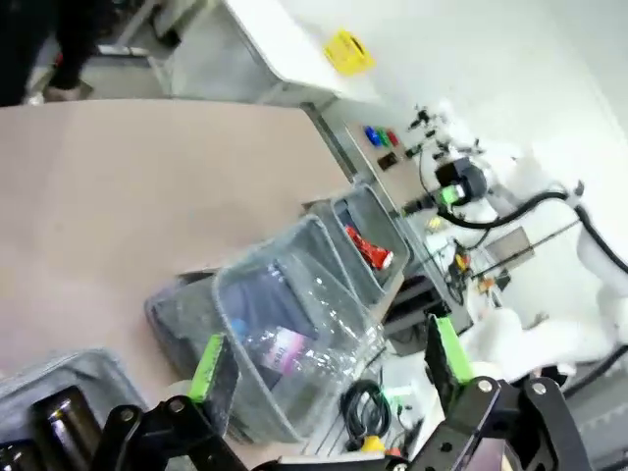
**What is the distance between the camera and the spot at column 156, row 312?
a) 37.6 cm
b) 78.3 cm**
a) 37.6 cm

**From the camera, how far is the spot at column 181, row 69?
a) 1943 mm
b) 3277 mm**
a) 1943 mm

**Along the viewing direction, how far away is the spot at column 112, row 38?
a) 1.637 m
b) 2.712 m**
a) 1.637 m

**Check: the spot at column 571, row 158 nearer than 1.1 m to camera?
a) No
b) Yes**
a) No

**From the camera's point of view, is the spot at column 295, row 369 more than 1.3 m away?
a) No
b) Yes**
a) No

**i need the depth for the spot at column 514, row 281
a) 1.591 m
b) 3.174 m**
b) 3.174 m

